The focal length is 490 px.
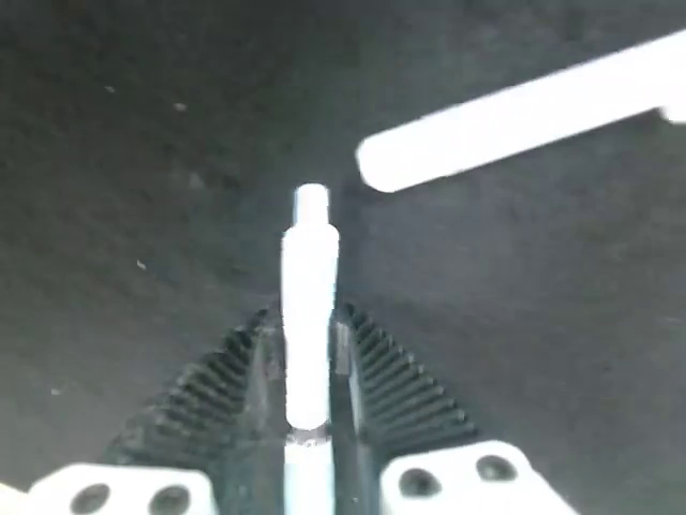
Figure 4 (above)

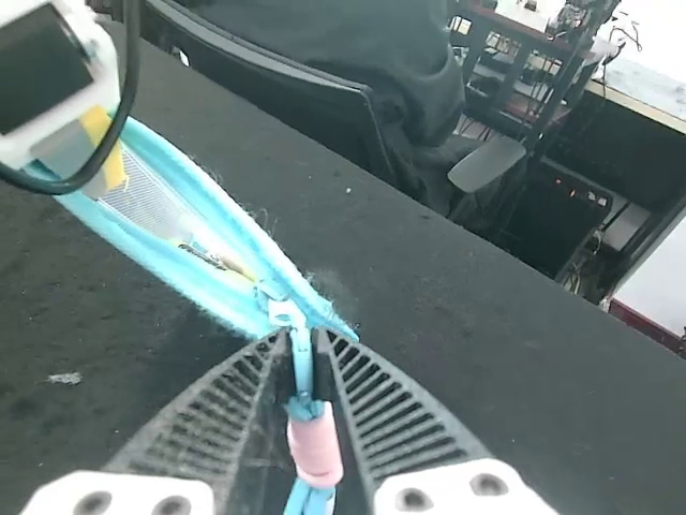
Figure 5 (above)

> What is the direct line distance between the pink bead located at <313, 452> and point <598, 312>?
0.347 meters
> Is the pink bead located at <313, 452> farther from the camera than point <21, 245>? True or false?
False
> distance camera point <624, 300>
1.500 meters
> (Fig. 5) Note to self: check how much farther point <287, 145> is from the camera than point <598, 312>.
0.092 meters
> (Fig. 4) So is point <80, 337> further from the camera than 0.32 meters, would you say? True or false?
False
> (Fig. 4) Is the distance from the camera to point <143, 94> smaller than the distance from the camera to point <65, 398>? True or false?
True
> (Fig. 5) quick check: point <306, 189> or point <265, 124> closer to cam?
Point <306, 189>
